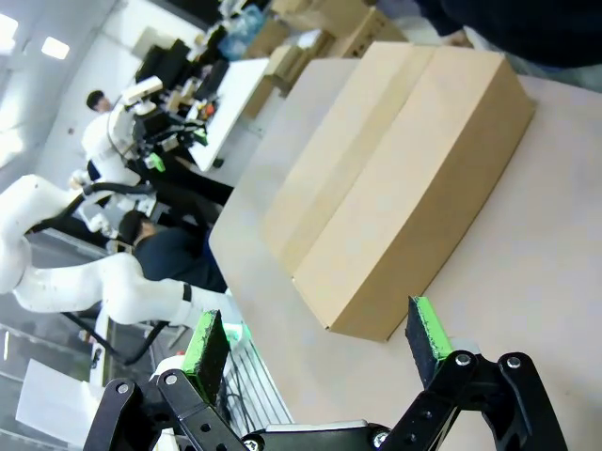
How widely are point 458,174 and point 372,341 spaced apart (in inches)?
9.20

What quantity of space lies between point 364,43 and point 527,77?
182.9 centimetres

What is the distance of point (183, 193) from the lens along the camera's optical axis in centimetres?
263.5

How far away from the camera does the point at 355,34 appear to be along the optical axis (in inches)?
72.98

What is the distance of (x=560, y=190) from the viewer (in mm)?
289

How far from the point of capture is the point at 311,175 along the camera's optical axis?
470 millimetres

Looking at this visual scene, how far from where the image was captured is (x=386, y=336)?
1.292ft

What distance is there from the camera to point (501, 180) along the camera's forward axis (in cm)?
35.2

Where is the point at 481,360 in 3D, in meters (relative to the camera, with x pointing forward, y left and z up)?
(0.096, -0.058, -0.041)

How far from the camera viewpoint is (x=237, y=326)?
87.3cm

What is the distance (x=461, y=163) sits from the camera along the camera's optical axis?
0.313 meters

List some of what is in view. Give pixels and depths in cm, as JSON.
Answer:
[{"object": "box", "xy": [405, 179], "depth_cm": 33.2}]

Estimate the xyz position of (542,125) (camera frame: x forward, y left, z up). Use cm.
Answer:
(32.3, -28.7, 13.0)

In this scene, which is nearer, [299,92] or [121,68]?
[299,92]

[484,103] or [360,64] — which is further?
[360,64]

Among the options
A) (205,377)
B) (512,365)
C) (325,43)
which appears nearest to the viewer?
(512,365)

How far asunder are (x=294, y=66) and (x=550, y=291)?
2075 mm

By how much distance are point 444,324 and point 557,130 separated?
0.265 m
